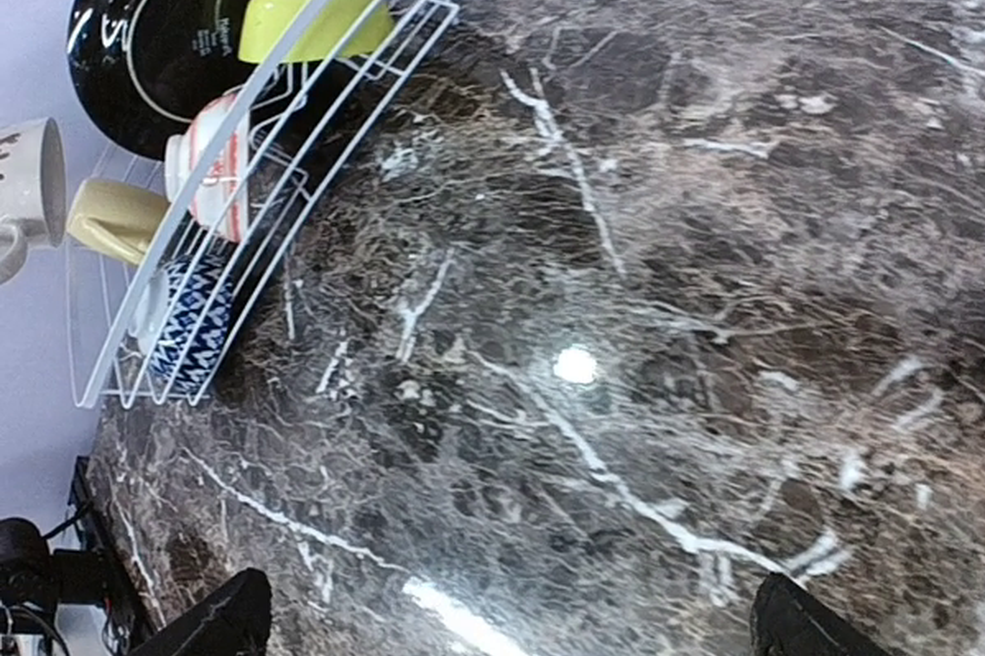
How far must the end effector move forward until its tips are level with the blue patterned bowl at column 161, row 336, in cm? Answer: Close to 26.2 centimetres.
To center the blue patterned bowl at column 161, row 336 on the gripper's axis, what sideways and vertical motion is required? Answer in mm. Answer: You'd move 260 millimetres to the left and 74 millimetres down.
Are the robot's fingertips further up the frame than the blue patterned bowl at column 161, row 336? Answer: No.
